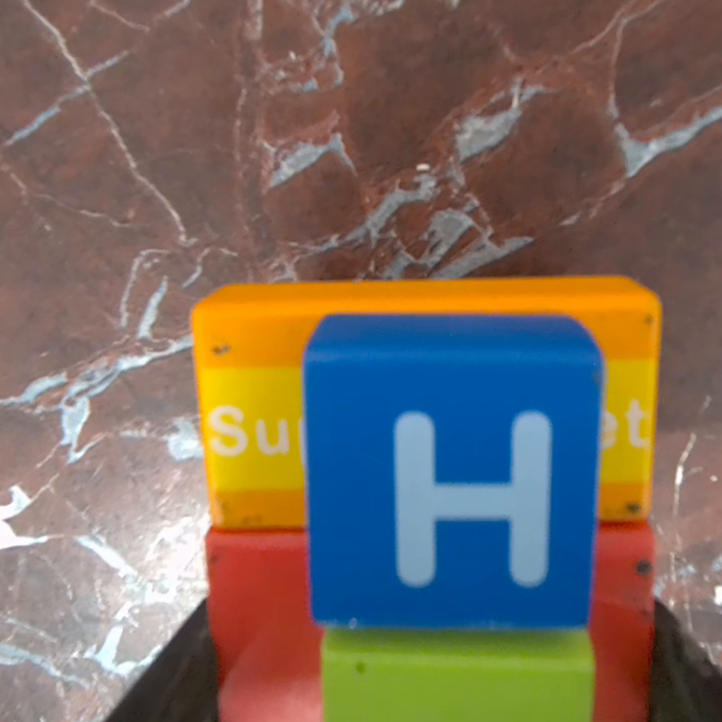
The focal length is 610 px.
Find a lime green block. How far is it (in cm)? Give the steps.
Location: (455, 712)
Edge pixels: (325, 720), (590, 720)
Apparent size = 590 - 325 = 265 px
Actual size ≈ 3.0 cm
Depth = focal length · actual size / apparent size = 610 · 3.0 / 265 = 6.9 cm
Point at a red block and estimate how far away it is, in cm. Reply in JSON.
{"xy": [257, 562], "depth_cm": 8.1}
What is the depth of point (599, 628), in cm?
8.1
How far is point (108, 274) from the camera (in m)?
0.119
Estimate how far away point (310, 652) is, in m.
0.083
